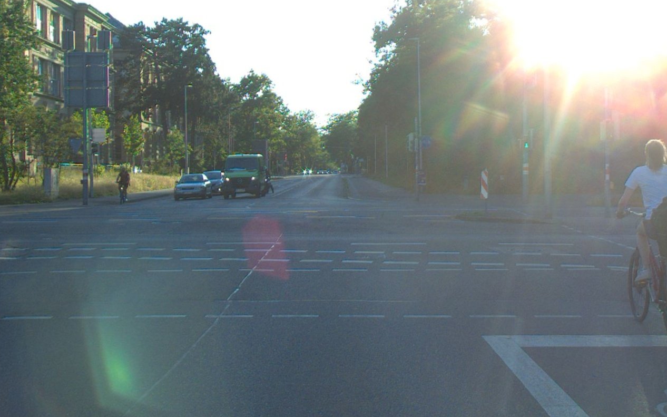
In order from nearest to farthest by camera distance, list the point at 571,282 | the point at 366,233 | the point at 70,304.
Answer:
the point at 70,304 → the point at 571,282 → the point at 366,233

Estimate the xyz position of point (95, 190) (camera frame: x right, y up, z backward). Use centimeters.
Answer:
(-1405, 106, -5101)

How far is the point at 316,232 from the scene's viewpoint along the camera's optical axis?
2033 cm

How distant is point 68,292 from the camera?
10.8 m

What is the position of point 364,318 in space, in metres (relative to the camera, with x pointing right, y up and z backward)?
(0.32, -1.07, -8.81)

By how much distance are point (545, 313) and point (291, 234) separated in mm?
11211

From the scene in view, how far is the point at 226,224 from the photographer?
22951 millimetres

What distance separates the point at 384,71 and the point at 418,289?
142 ft

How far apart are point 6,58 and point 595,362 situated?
1719 inches

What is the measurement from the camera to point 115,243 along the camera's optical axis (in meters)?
18.0

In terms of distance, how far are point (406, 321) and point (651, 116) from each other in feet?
122

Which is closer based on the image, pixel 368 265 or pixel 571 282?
pixel 571 282

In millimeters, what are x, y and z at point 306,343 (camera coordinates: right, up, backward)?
(-227, -1107, -7403)

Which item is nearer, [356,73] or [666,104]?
[666,104]

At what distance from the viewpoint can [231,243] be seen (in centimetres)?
1765

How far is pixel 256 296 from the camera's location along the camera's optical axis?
34.1 feet

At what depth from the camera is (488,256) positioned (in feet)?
48.1

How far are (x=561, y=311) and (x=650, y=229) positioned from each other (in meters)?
1.71

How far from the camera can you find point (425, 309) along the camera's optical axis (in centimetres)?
941

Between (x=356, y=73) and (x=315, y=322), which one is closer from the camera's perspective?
(x=315, y=322)

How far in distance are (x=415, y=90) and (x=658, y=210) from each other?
45377mm

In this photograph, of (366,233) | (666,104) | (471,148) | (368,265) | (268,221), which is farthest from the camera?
(471,148)

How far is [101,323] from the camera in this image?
8.64m
